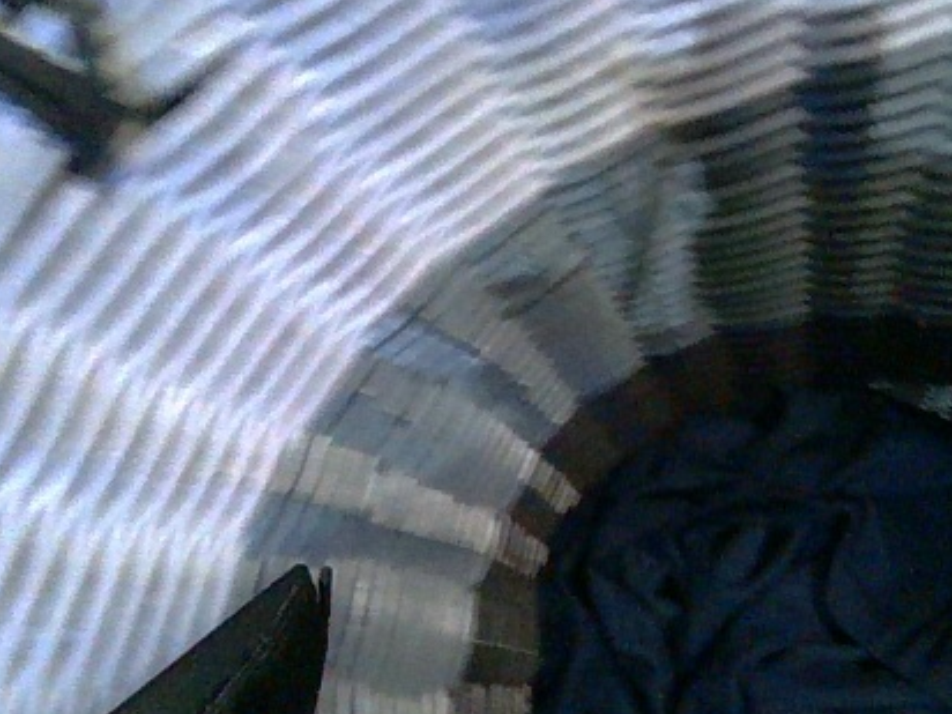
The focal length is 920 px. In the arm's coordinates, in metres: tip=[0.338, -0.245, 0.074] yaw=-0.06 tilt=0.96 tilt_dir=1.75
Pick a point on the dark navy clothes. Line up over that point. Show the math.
Dark navy clothes: pixel (833, 668)
Where the gripper would land: (854, 712)
Offset right in the picture ≈ -0.007 m
Offset up in the picture ≈ 0.017 m
Picture right, in the arm's axes = (cos(yaw), sin(yaw)) = (cos(-0.06), sin(-0.06)) = (0.998, -0.060)
Picture up, in the arm's axes = (-sin(yaw), cos(yaw)) = (0.060, 0.998)
Move = offset right × picture right + offset up × picture up = -0.007 × (0.998, -0.060) + 0.017 × (0.060, 0.998) = (-0.006, 0.017) m
Goal = tip + move = (0.338, -0.245) + (-0.006, 0.017) = (0.332, -0.228) m
Distance to move = √((-0.006)² + 0.017²) = 0.018 m
Lined up to begin with (within 0.02 m)? 0.018 < 0.02, so yes
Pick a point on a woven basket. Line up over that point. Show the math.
Woven basket: pixel (280, 273)
Where the gripper would land: (854, 712)
Offset right in the picture ≈ -0.106 m
Offset up in the picture ≈ 0.085 m
Picture right, in the arm's axes = (cos(yaw), sin(yaw)) = (cos(-0.06), sin(-0.06)) = (0.998, -0.060)
Picture up, in the arm's axes = (-sin(yaw), cos(yaw)) = (0.060, 0.998)
Move = offset right × picture right + offset up × picture up = -0.106 × (0.998, -0.060) + 0.085 × (0.060, 0.998) = (-0.101, 0.091) m
Goal = tip + move = (0.338, -0.245) + (-0.101, 0.091) = (0.237, -0.154) m
Distance to move = √((-0.101)² + 0.091²) = 0.136 m
Lined up to begin with (within 0.02 m)? 0.136 ≥ 0.02, so no
